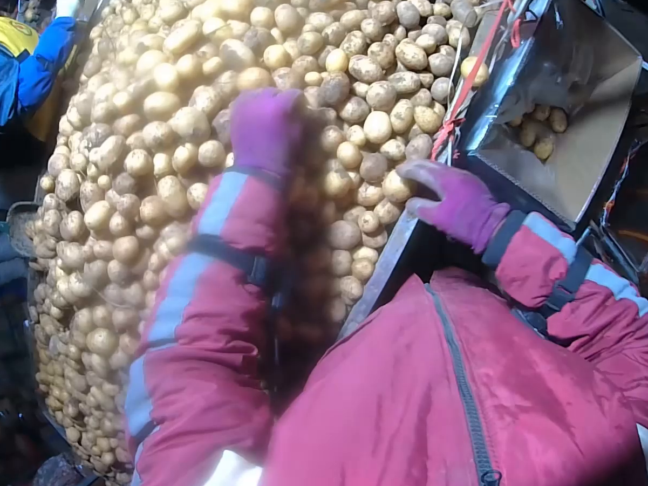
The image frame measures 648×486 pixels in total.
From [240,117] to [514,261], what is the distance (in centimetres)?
35.6

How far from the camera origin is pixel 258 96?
38.4 cm

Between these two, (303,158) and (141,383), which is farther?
(303,158)

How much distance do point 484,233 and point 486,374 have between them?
18.4 centimetres

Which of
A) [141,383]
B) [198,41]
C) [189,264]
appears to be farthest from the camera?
[198,41]

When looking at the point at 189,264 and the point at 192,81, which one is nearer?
the point at 189,264

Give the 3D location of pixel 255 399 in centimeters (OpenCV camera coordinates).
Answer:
(-6.1, 14.4, 27.4)

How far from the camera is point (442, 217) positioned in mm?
376

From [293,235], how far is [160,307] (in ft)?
0.807

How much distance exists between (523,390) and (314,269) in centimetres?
38.7

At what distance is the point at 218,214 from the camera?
334 mm

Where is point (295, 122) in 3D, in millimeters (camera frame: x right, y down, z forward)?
(-34, -150, 391)

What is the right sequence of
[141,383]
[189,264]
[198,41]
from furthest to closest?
[198,41] → [189,264] → [141,383]

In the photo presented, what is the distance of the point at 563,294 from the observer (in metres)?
0.279

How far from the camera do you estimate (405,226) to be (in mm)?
483

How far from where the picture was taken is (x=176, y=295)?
29.3cm

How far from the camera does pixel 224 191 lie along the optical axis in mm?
343

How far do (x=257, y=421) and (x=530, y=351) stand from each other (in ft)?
0.752

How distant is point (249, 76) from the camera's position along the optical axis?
41.9cm

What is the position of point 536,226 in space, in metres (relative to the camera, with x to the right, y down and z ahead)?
(0.226, -0.014, 0.299)

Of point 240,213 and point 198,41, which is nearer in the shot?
point 240,213

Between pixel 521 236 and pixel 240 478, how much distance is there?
1.112 ft

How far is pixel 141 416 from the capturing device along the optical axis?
21.9 centimetres
